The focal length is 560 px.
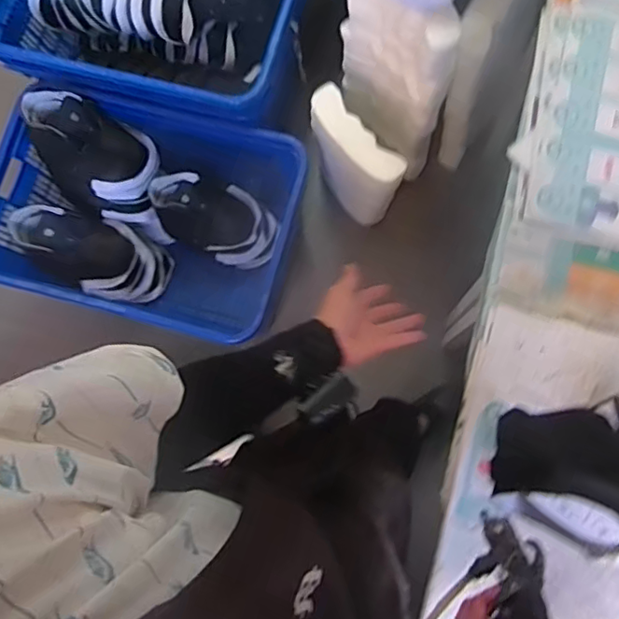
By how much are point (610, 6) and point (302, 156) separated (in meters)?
0.711

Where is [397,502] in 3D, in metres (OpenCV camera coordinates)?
(0.133, 0.289, 0.840)

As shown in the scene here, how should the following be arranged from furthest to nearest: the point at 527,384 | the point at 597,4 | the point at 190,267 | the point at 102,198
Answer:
the point at 190,267
the point at 102,198
the point at 597,4
the point at 527,384

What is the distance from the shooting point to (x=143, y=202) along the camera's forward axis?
156.6cm

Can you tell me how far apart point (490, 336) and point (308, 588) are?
507 mm

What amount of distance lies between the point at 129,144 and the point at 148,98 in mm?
133

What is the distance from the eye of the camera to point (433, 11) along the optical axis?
1.001 meters

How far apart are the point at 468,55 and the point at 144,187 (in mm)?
902

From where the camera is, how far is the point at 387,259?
1850 mm

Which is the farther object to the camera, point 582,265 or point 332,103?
point 332,103

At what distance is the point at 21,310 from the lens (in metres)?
2.038

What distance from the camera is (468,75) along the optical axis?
118.0cm

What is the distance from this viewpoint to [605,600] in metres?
0.767

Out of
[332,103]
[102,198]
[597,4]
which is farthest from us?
[102,198]

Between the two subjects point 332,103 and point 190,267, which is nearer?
point 332,103

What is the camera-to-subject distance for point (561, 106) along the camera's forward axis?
0.876m

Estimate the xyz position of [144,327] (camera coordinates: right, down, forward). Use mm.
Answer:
(-367, 38, 1283)

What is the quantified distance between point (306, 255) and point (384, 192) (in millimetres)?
457

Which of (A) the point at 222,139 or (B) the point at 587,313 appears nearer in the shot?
(B) the point at 587,313

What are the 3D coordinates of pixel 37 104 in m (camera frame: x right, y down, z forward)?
(-0.646, -0.492, 1.368)

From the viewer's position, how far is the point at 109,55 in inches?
65.70

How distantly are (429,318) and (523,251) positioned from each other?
909mm

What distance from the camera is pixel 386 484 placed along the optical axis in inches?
32.54
